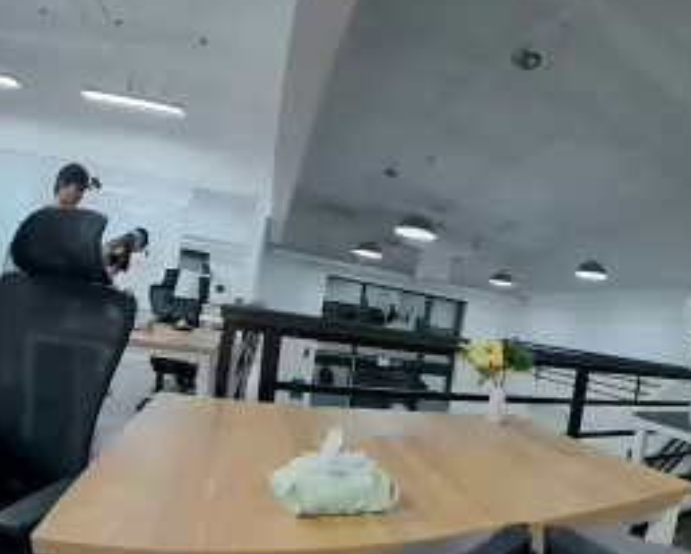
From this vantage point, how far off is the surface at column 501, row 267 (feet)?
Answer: Approximately 19.7 feet.
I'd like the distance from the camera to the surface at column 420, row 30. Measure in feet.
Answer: Approximately 10.9 feet.
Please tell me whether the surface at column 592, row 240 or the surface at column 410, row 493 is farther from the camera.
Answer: The surface at column 592, row 240.
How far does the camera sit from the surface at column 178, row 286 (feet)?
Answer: Approximately 9.6 feet.
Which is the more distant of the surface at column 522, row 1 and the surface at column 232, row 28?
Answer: The surface at column 232, row 28.
